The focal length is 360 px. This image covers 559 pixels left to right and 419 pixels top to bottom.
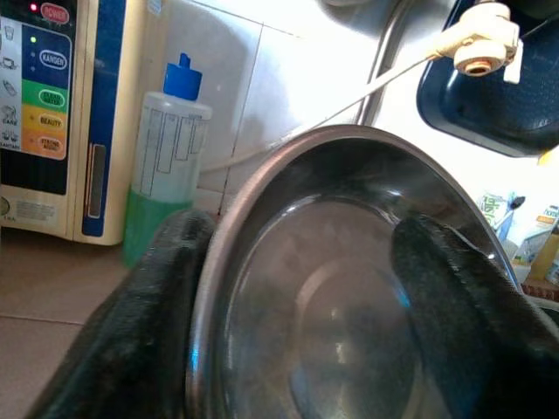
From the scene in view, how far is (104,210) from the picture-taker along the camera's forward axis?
0.32 metres

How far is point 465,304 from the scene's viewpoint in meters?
0.07

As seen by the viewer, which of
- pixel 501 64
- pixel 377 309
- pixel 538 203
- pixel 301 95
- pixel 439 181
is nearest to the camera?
pixel 377 309

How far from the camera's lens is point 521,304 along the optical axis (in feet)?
0.20

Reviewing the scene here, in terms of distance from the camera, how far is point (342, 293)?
4.96 inches

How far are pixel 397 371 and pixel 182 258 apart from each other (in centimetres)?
9.4

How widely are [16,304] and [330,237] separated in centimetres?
27.0

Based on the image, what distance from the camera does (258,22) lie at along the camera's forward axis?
0.46 m

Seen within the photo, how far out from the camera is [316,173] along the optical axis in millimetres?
124

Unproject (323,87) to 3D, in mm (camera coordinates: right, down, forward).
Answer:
(64, -181, 505)

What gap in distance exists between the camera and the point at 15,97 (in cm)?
27.6

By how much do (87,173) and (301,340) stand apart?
27.5cm

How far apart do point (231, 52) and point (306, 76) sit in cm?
10.8

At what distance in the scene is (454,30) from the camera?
32.3 cm

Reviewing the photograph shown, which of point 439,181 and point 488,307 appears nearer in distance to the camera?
point 488,307

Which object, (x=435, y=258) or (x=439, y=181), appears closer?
(x=435, y=258)

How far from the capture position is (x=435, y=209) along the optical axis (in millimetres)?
158

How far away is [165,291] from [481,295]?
0.193 ft

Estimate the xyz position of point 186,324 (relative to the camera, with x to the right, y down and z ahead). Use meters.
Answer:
(-0.018, 0.022, 0.067)

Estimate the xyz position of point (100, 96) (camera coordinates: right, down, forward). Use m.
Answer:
(-0.148, -0.096, 0.287)

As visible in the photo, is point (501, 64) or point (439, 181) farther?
point (501, 64)

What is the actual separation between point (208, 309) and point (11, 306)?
0.28 metres

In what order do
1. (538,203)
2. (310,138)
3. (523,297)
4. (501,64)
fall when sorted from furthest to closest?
(538,203) > (501,64) > (310,138) > (523,297)
